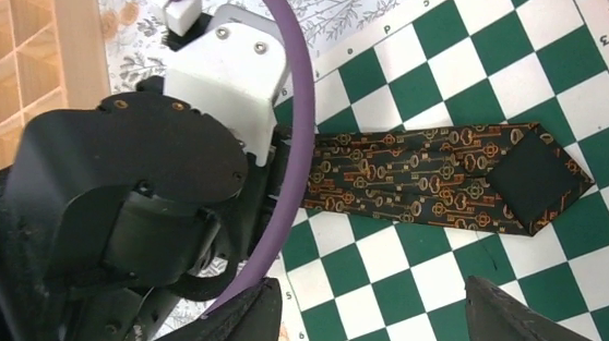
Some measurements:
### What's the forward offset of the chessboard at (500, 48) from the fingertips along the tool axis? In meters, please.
roughly 0.248 meters

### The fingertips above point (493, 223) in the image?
no

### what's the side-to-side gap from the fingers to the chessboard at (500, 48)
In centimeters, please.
right 9.4 centimeters

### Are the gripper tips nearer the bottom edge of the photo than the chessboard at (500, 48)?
yes

